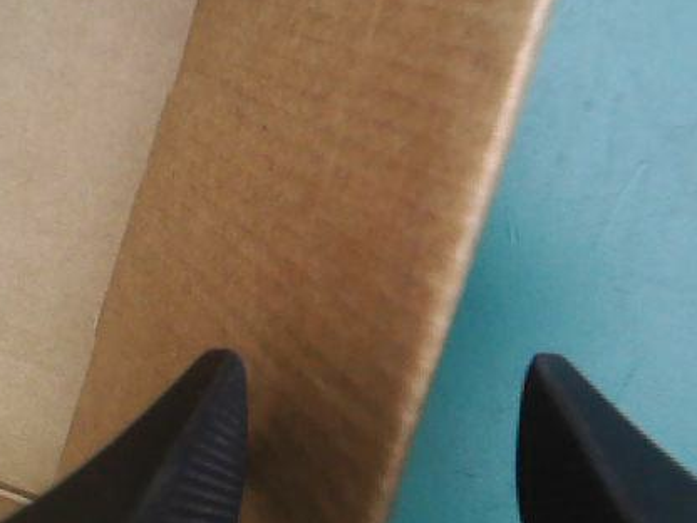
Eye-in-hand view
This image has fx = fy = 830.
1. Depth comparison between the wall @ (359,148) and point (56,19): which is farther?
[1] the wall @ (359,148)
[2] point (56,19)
[2] point (56,19)
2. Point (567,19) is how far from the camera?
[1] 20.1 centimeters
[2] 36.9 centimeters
[1] 20.1 centimeters
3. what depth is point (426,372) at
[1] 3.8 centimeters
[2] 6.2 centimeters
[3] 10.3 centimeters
[3] 10.3 centimeters
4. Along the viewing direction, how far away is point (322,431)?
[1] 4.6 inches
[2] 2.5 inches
[1] 4.6 inches
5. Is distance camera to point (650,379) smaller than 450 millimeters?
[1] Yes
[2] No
[1] Yes
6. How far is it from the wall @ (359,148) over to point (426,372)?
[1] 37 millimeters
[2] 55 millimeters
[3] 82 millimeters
[1] 37 millimeters
